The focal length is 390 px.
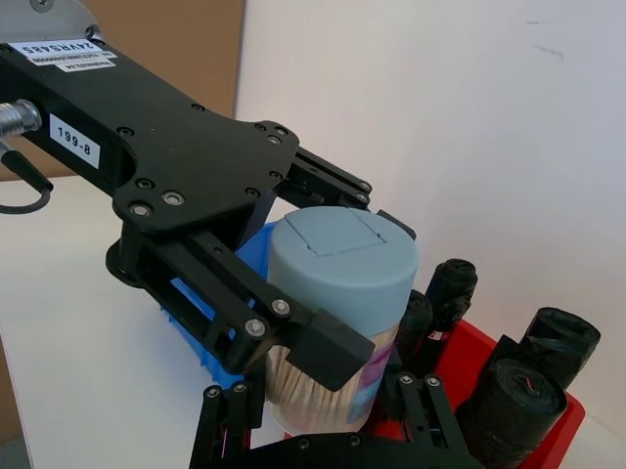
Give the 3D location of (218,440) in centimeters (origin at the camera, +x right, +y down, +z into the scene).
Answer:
(-3.0, 6.5, 12.1)

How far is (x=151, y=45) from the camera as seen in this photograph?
2.249 feet

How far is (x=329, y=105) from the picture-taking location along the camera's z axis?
2.120 feet

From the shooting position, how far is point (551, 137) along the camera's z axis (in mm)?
414

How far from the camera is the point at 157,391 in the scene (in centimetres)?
36.4

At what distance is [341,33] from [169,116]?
544mm

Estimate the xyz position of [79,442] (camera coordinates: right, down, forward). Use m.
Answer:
(-0.192, 0.172, 0.316)

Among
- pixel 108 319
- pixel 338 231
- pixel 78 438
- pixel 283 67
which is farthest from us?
pixel 283 67

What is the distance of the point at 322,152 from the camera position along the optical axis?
26.82 inches

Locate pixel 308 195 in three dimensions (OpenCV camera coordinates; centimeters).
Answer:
(-0.1, -1.6, 16.0)

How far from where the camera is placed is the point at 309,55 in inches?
25.72

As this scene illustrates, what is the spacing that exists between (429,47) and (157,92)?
0.453 meters

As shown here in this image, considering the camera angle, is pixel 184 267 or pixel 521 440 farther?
pixel 521 440

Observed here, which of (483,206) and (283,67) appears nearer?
(483,206)

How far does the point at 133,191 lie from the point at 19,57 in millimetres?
67

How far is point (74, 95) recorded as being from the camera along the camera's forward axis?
0.395ft

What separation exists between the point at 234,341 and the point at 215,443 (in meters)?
0.043

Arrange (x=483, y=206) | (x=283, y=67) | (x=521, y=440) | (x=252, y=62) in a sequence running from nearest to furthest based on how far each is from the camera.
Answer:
(x=521, y=440) → (x=483, y=206) → (x=283, y=67) → (x=252, y=62)

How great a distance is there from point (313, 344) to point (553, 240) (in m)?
0.428

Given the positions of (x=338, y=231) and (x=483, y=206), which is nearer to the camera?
(x=338, y=231)

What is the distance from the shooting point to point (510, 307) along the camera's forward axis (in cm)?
48.9

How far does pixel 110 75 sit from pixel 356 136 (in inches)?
20.15

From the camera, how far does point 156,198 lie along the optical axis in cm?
10.3
